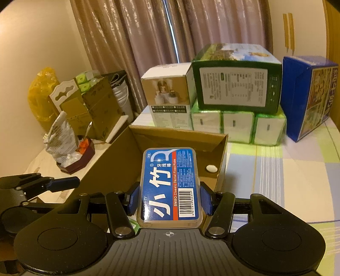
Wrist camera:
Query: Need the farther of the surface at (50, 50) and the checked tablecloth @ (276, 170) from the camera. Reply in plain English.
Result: In this photo, of the surface at (50, 50) and the checked tablecloth @ (276, 170), the more distant one is the surface at (50, 50).
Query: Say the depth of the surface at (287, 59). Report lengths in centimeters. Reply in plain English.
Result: In camera coordinates, the surface at (287, 59) has a depth of 26.6 centimeters.
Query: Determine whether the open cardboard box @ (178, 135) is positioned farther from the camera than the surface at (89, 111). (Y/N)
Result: N
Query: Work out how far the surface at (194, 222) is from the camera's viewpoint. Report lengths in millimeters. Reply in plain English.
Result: The range from the camera to the surface at (194, 222) is 105 millimeters.
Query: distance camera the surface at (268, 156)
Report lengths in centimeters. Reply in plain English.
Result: The estimated depth of the surface at (268, 156) from the camera is 35.1 centimeters.
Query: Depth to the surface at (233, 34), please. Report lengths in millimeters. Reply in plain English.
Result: The depth of the surface at (233, 34) is 943 millimeters.
